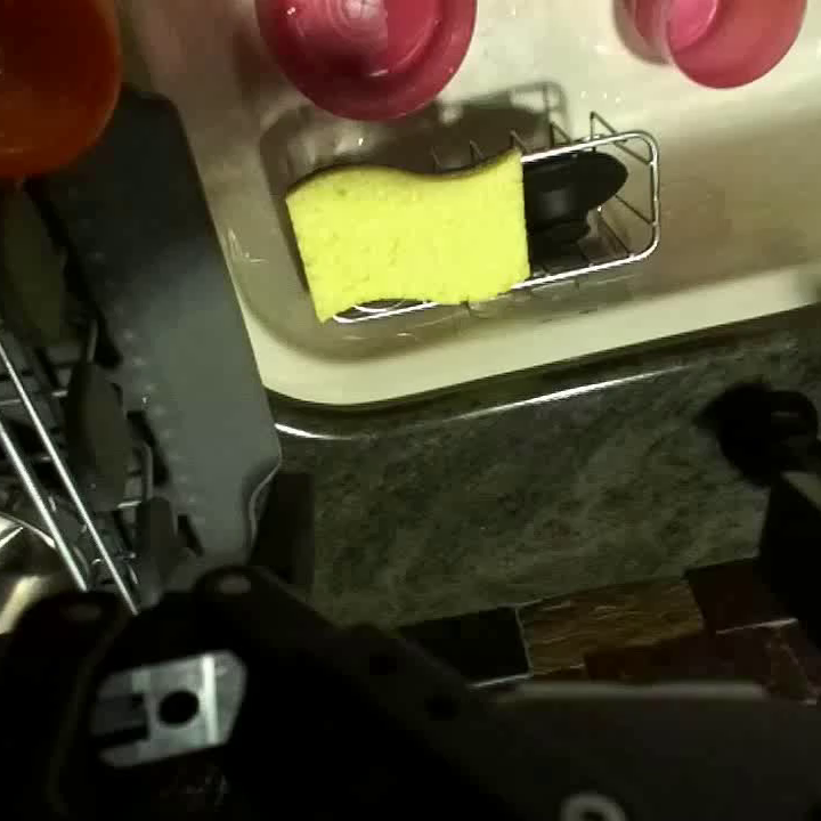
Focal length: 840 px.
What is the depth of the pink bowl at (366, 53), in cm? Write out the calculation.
Physical size ≈ 11.3 cm
Edge pixels: (276, 60), (462, 60)
Apparent size = 462 − 276 = 186 px
Distance = focal length × physical size / apparent size = 840 × 11.3 / 186 = 51.0 cm
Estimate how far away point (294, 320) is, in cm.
44.6
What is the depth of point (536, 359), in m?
0.431
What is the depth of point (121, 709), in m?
0.107
